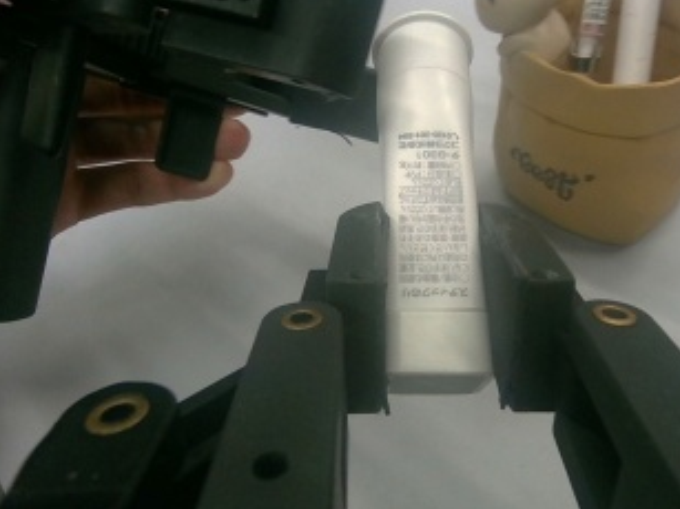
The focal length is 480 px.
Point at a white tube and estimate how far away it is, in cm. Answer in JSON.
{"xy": [437, 319], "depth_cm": 7.8}
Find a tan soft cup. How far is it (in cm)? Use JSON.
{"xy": [601, 142], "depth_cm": 15.8}
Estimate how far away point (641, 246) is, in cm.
19.4
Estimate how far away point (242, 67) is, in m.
0.093
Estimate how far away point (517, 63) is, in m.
0.165
